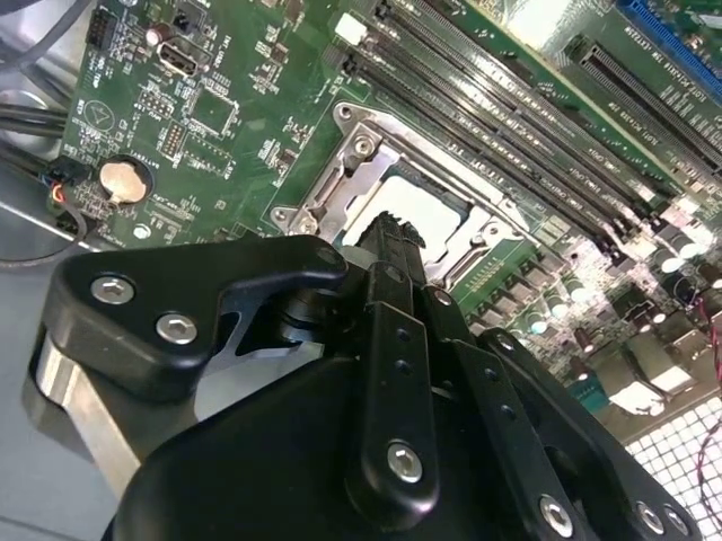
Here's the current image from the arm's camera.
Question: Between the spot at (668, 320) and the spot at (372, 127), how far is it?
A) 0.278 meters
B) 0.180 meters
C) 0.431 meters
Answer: B) 0.180 meters

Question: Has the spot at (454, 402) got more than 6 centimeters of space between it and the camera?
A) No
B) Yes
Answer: B) Yes

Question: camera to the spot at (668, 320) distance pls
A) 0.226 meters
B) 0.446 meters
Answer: A) 0.226 meters

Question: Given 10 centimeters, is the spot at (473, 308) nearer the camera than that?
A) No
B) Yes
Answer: A) No

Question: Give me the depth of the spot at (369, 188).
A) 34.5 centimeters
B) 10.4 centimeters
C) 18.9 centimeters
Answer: C) 18.9 centimeters

